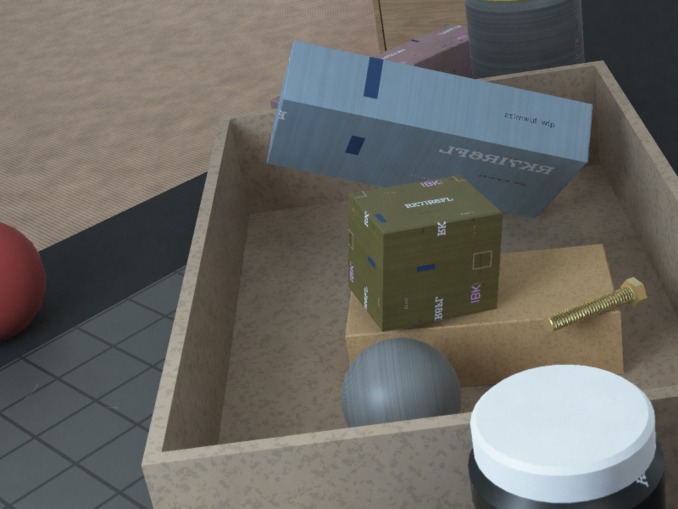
Estimate depth: the bolt near (598,305). Tell me briefly.

57.2cm.

checking depth order, the ball near (399,384) or the surface at (213,159) nearer the camera? Answer in a sentence.

The ball near (399,384) is in front.

Distance from camera to the box near (424,251) minus distance to the jar near (565,443): what is it? Tell me briefly.

Roughly 18.0cm farther from the camera.

The surface at (596,427) closer than 27cm to the lens? Yes or no?

no

Tell which is farther away: the surface at (160,154) or the surface at (329,388). Answer in a sentence.

The surface at (160,154) lies farther out.

